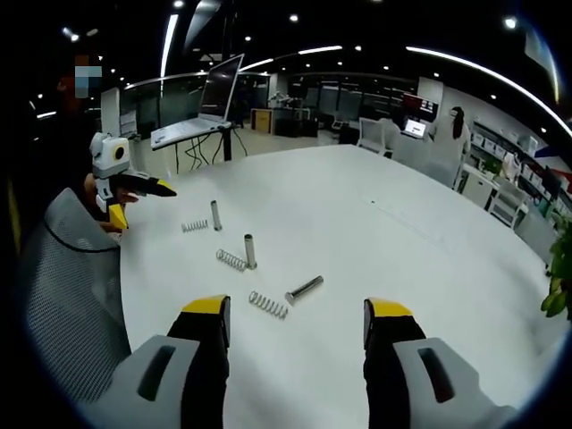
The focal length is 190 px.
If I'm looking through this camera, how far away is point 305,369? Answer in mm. 158 millimeters, roughly.
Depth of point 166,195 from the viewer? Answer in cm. Roughly 29.7 centimeters from the viewpoint.
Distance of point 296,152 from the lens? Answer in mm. Point 296,152 sits about 822 millimeters away.
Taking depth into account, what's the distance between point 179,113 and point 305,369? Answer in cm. Somewhere around 642.2 centimeters.
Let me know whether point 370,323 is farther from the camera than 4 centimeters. Yep.
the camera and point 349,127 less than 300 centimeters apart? Nope.
